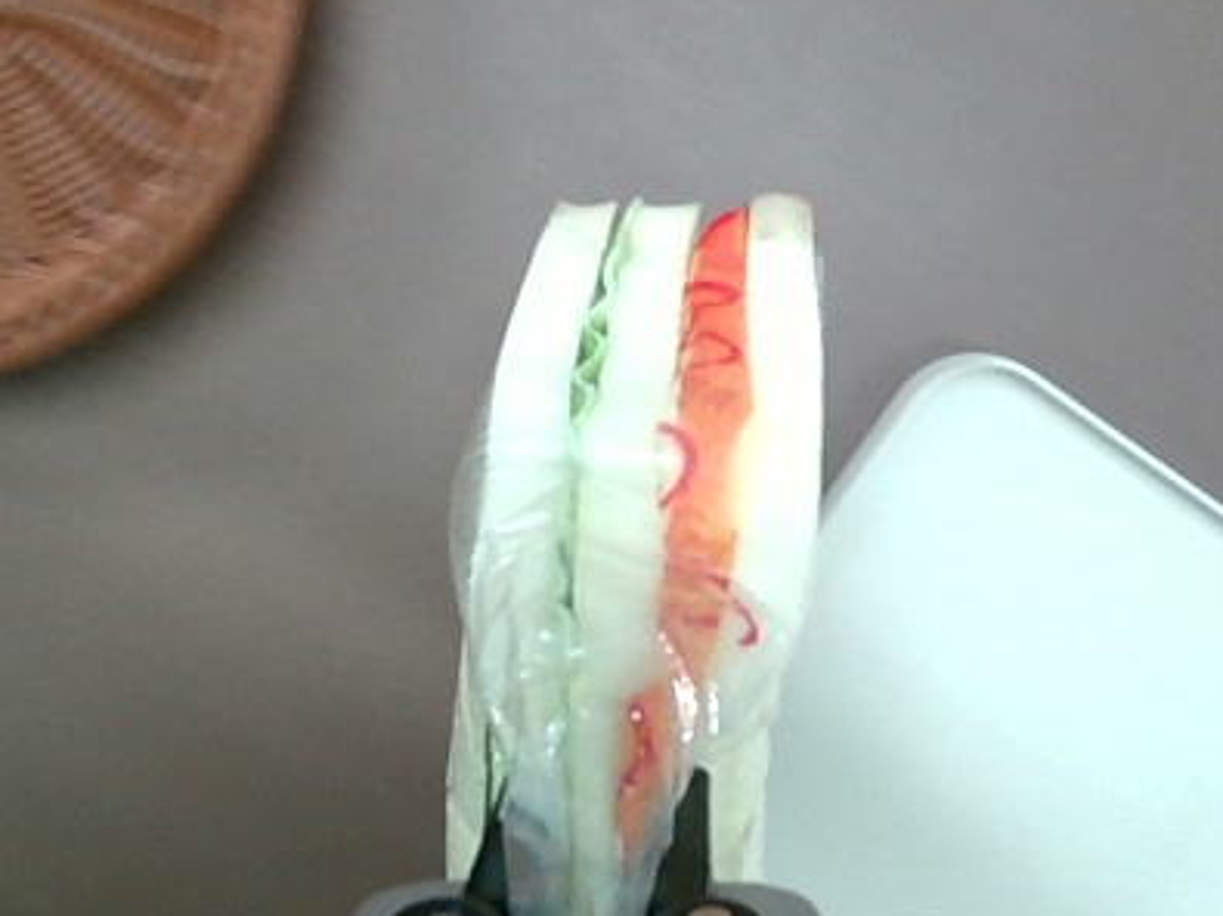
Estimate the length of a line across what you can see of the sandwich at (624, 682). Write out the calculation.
Real span ~ 4.3 cm
Edges: (460, 676), (782, 689)
Span in the image = sqrt((782 - 460)**2 + (689 - 676)**2) = 322 px
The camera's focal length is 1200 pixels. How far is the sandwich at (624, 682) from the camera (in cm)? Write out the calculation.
Distance from the camera = focal length * real span / span in the image = 1200 * 4.3 / 322 = 16.0 cm
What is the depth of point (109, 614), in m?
0.459
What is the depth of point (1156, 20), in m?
0.431
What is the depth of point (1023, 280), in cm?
44.2
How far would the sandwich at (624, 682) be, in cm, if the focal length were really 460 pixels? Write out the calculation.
Distance from the camera = focal length * real span / span in the image = 460 * 4.3 / 322 = 6.1 cm
